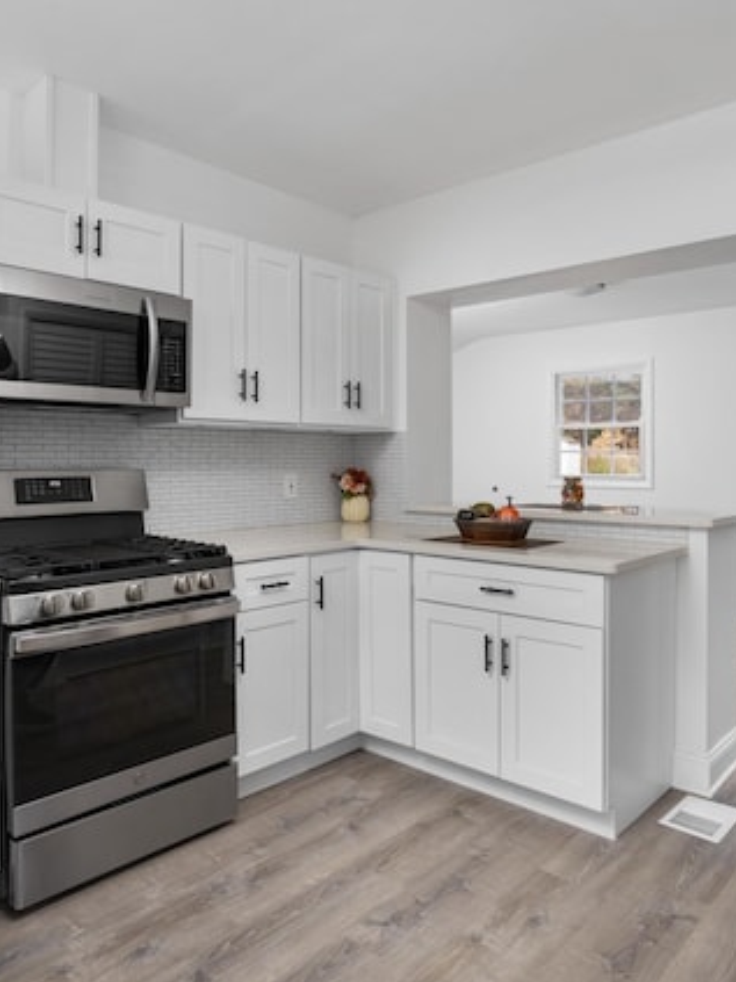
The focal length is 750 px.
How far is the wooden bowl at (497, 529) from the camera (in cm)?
289.8
